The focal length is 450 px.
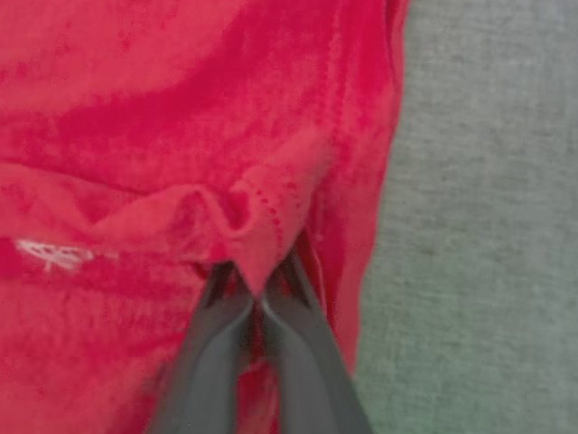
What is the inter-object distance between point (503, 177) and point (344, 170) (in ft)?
0.124

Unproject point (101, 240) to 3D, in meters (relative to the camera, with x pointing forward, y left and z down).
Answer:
(0.100, 0.044, 0.005)

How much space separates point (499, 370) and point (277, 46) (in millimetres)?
94

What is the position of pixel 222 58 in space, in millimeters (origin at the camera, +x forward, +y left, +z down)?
(113, 17, -41)

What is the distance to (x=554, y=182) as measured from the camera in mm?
109

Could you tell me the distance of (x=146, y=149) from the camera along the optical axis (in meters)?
0.112

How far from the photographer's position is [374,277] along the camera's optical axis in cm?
10.5

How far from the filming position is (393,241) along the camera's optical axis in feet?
0.350

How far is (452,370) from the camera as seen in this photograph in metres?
0.103

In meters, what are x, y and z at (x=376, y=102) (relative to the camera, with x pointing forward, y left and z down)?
(0.109, -0.021, -0.028)

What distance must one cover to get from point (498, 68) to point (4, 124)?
0.425 ft

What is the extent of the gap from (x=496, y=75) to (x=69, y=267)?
0.380ft

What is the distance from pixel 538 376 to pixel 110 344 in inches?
3.87

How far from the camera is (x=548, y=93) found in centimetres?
11.3

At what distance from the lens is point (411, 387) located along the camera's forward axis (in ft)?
0.335

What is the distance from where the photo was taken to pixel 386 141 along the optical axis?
10.8 centimetres

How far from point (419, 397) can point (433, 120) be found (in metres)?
0.065

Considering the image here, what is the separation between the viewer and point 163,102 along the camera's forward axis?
0.112 m
